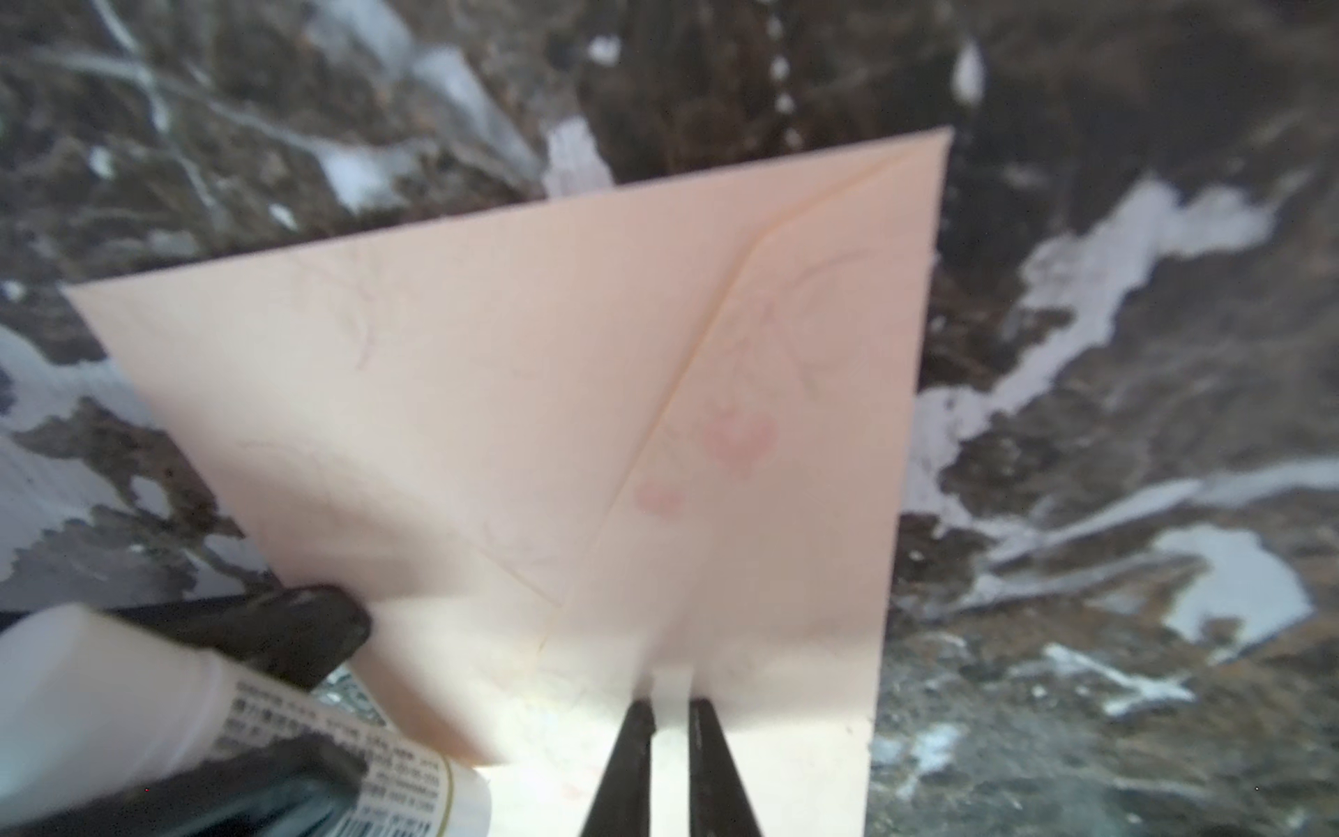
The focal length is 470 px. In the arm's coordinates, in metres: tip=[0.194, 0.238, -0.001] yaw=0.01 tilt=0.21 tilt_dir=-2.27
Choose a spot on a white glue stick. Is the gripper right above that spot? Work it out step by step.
White glue stick: at (202, 707)
Going straight down, the gripper lands at: (660, 688)
Offset right in the image: about -0.061 m
Offset up in the image: about 0.028 m (as if seen from straight overhead; perspective puts the point's pixel below the landing spot)
Image right, in the arm's axes = (cos(yaw), sin(yaw)) = (cos(0.01), sin(0.01)) = (1.000, 0.010)
Image up, in the arm's axes = (-sin(yaw), cos(yaw)) = (-0.010, 1.000)
Move = offset right * image right + offset up * image up = -0.061 * (1.000, 0.010) + 0.028 * (-0.010, 1.000) = (-0.061, 0.027) m
New position = tip + move = (0.194, 0.238) + (-0.061, 0.027) = (0.133, 0.265) m
Distance to move = sqrt((-0.061)^2 + 0.027^2) = 0.067 m
Lined up (within 0.02 m)? 0.067 >= 0.02, so no
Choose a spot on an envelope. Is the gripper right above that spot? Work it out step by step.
Envelope: at (560, 420)
Going straight down, the gripper lands at: (660, 688)
Offset right in the image: about -0.014 m
Offset up in the image: about 0.059 m
Image right, in the arm's axes = (cos(yaw), sin(yaw)) = (cos(0.01), sin(0.01)) = (1.000, 0.010)
Image up, in the arm's axes = (-sin(yaw), cos(yaw)) = (-0.010, 1.000)
Move = offset right * image right + offset up * image up = -0.014 * (1.000, 0.010) + 0.059 * (-0.010, 1.000) = (-0.015, 0.059) m
New position = tip + move = (0.194, 0.238) + (-0.015, 0.059) = (0.179, 0.297) m
Distance to move = sqrt((-0.015)^2 + 0.059^2) = 0.061 m
Lined up (within 0.02 m)? 0.061 >= 0.02, so no
